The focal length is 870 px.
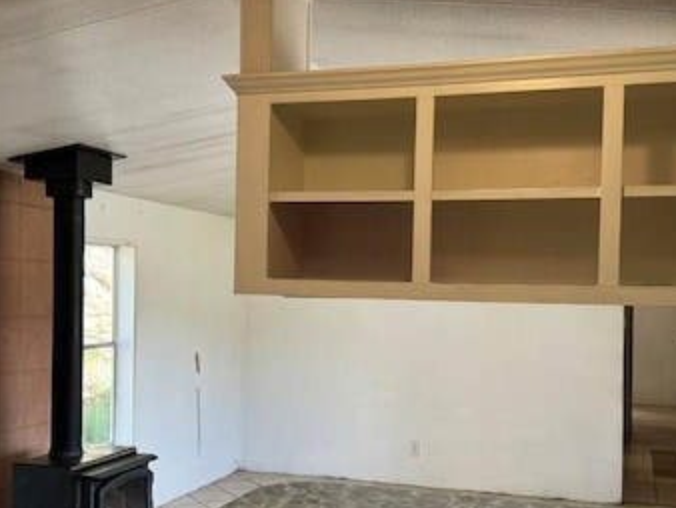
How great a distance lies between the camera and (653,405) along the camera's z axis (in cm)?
1169

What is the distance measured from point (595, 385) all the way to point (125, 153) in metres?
3.65

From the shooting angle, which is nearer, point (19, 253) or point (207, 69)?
point (207, 69)

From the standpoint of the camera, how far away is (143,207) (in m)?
5.58

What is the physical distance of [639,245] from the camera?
2.28 m

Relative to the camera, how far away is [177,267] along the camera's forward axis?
601 cm

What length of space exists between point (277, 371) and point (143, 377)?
1.61 m

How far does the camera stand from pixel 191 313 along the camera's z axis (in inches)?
244

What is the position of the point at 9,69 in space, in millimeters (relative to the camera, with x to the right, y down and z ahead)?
(-1130, -633, 2990)

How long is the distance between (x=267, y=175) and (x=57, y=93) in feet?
4.89

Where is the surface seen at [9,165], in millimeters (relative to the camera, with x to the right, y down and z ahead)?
(-1613, -434, 4247)

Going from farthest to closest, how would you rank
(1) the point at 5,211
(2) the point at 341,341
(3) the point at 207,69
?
(2) the point at 341,341 > (1) the point at 5,211 > (3) the point at 207,69

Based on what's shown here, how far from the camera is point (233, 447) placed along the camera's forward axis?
6.88m

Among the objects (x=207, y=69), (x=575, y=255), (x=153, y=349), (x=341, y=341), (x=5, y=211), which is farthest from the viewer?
(x=341, y=341)

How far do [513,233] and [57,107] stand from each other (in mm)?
2008

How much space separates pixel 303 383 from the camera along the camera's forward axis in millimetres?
6882

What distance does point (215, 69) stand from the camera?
340cm

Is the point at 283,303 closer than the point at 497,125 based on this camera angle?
No

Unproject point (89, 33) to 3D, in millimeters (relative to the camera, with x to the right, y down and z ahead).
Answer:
(-788, -696, 2768)

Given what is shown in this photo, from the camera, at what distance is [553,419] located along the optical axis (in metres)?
6.19

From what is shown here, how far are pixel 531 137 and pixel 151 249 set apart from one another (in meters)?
3.76

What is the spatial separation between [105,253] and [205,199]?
849 millimetres

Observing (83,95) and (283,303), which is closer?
(83,95)
